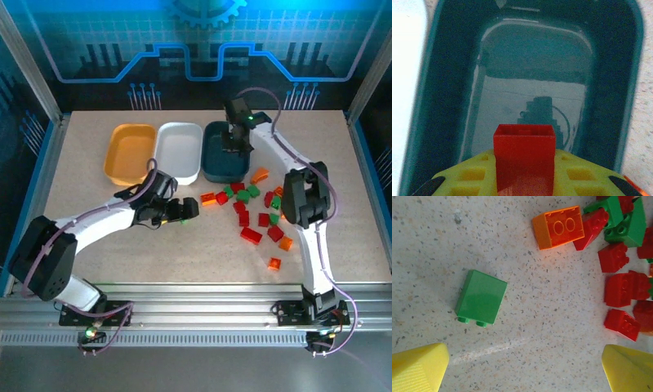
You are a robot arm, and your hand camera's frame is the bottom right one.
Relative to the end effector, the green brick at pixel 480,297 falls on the left.
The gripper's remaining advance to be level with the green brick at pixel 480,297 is 45 millimeters.
